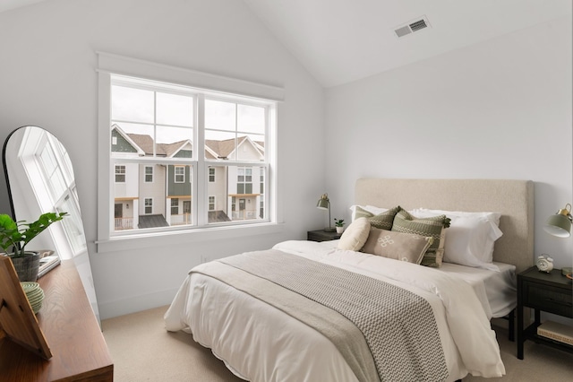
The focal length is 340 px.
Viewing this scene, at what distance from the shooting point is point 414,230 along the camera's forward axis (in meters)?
2.93

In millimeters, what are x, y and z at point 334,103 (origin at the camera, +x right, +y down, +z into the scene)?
(650, -1184, 4672)

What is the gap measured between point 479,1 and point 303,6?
5.55 feet

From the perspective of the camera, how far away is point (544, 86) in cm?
284

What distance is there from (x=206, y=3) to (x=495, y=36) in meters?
2.88

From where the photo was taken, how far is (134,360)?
2.51m

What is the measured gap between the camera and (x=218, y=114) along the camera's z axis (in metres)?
4.02

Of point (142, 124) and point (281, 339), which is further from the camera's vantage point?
point (142, 124)

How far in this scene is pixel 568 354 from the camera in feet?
8.54

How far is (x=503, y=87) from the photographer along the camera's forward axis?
3.07 m

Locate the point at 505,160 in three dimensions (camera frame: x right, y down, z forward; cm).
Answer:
(195, -27, 306)

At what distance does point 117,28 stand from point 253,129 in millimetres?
1782

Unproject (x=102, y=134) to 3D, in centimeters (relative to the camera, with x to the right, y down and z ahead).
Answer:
(-168, -51, 314)

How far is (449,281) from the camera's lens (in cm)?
226

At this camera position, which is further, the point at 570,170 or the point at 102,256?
the point at 102,256

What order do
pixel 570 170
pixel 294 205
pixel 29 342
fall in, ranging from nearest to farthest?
pixel 29 342 < pixel 570 170 < pixel 294 205

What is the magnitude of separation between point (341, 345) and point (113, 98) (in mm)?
3081

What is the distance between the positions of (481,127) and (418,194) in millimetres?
843

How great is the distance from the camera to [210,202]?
3998 millimetres

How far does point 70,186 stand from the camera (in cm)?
288

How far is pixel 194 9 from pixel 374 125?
239 cm

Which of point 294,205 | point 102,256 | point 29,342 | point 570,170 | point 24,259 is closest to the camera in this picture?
point 29,342
